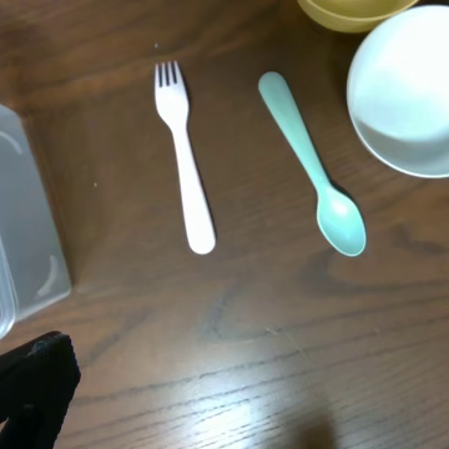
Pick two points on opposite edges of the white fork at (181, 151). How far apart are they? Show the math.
Real size ≈ 15.9 cm
Edge pixels: (164, 62), (202, 253)
Size in pixels = √((202 − 164)² + (253 − 62)²) = 195 px
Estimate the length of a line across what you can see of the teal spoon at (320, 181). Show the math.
Real size ≈ 16.1 cm
Edge pixels: (266, 73), (357, 255)
Size in pixels = √((357 − 266)² + (255 − 73)²) = 203 px
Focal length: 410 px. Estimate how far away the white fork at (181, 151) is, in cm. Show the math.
Depth = focal length × real size / size in pixels = 410 × 15.9 / 195 = 33.4 cm
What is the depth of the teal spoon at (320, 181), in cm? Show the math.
Depth = focal length × real size / size in pixels = 410 × 16.1 / 203 = 32.5 cm
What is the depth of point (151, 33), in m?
0.33
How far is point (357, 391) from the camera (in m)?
0.33
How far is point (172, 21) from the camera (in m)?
0.33
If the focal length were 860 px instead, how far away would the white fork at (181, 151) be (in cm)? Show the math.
Depth = focal length × real size / size in pixels = 860 × 15.9 / 195 = 70.1 cm
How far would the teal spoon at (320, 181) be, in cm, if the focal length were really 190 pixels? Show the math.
Depth = focal length × real size / size in pixels = 190 × 16.1 / 203 = 15.1 cm
